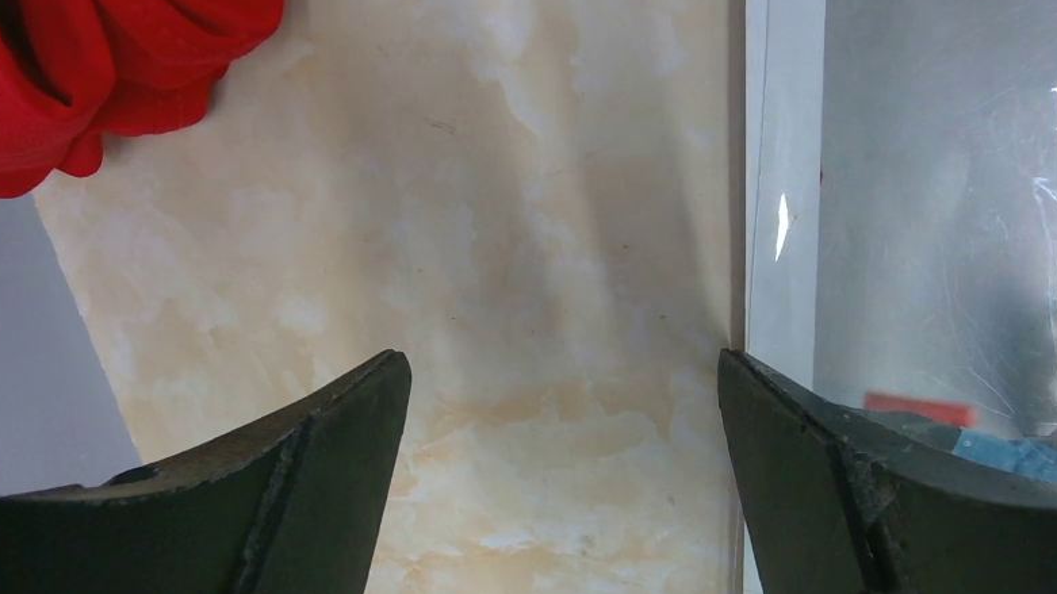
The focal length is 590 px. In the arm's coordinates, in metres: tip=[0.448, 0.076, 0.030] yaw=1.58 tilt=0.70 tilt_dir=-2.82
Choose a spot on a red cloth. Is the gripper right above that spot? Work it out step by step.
Red cloth: pixel (113, 37)
Where the gripper would land: (573, 349)
Gap right in the image: about -0.088 m
Gap up in the image: about 0.076 m
Image right, in the arm's axes = (cos(yaw), sin(yaw)) = (cos(1.58), sin(1.58)) = (-0.009, 1.000)
Image up, in the arm's axes = (-sin(yaw), cos(yaw)) = (-1.000, -0.009)
Move = gap right * image right + gap up * image up = -0.088 * (-0.009, 1.000) + 0.076 * (-1.000, -0.009) = (-0.075, -0.089) m
Goal = tip + move = (0.448, 0.076) + (-0.075, -0.089) = (0.373, -0.013) m
Distance to move = sqrt((-0.075)^2 + (-0.089)^2) = 0.116 m
Lined up (within 0.02 m)? 0.116 >= 0.02, so no
